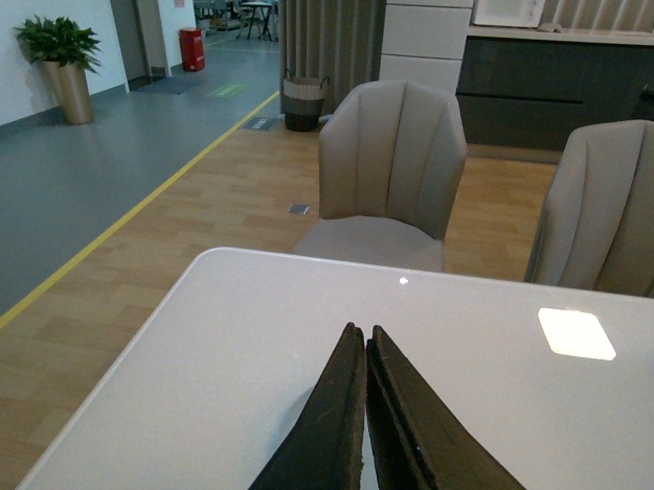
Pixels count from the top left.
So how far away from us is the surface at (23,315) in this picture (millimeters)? The depth is 1664 mm.
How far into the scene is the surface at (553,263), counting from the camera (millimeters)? 1027 mm.
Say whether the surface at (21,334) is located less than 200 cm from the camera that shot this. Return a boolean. true
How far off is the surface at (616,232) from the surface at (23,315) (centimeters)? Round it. That's roughly 206 cm.
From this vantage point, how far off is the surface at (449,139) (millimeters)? Looks like 1043 mm.
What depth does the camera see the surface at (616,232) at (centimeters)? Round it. Its depth is about 98 cm.
